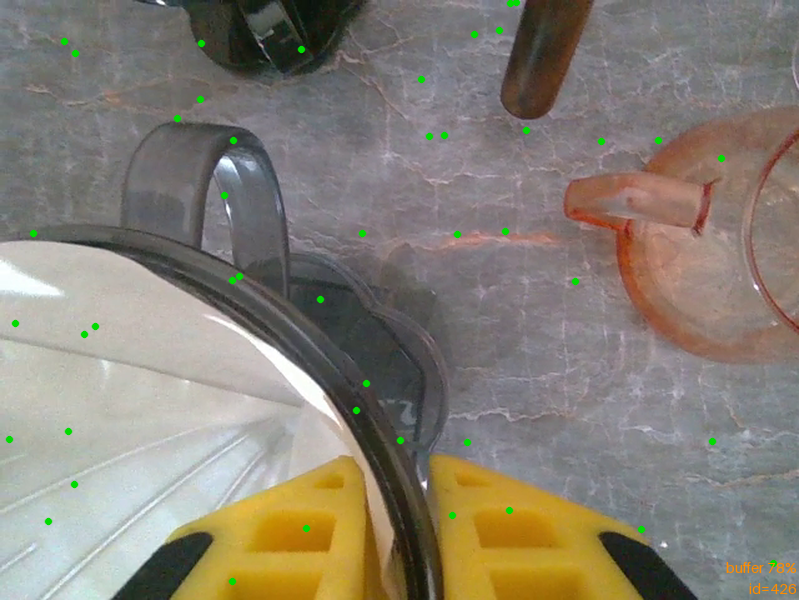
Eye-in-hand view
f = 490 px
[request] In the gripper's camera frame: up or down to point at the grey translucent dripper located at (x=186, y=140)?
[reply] up
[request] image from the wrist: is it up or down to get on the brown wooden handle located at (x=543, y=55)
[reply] up
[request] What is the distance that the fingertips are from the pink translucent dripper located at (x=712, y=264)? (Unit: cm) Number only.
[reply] 19.2
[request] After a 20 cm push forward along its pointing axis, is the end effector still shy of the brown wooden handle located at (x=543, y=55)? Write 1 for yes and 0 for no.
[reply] 0
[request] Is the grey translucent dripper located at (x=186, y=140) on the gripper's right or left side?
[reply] left
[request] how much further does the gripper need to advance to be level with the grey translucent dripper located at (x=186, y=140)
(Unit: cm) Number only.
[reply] 2.0
